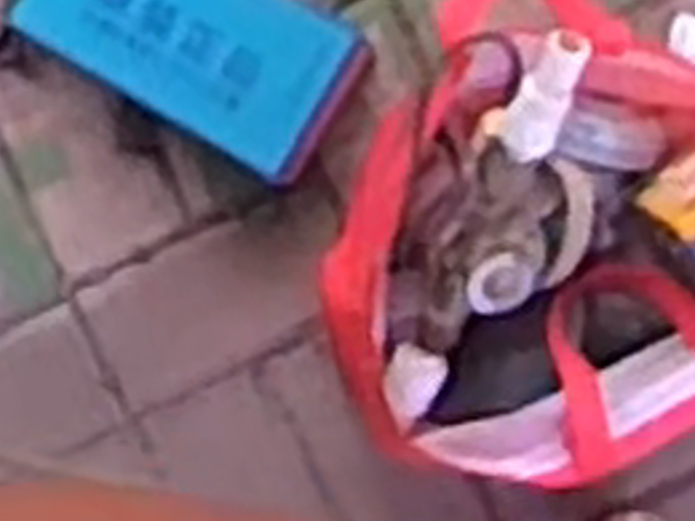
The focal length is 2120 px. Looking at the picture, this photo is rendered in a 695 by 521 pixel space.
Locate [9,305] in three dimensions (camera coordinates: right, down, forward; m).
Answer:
(-0.235, 0.032, 1.481)

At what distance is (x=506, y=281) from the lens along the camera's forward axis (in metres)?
1.324

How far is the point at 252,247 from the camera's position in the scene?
145.8 cm

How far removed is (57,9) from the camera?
1445 millimetres

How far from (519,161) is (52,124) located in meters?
0.375

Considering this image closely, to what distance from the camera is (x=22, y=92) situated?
1.482 meters

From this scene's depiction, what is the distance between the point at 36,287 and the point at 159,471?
0.506 feet

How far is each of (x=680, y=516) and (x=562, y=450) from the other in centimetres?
13.9

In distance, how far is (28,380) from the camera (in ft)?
4.860

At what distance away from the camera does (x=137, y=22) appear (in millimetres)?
1430

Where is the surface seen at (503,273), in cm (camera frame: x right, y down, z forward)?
(9.7, 0.8, 132.1)

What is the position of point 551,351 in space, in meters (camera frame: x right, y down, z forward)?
(0.131, 0.058, 1.354)

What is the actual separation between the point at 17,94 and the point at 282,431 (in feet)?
0.973

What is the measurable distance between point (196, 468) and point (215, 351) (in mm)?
85

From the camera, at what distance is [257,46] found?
1415 mm

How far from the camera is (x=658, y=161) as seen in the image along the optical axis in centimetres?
137.3

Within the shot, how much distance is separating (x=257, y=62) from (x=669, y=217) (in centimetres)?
29.5

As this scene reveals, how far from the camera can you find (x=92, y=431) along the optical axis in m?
1.472
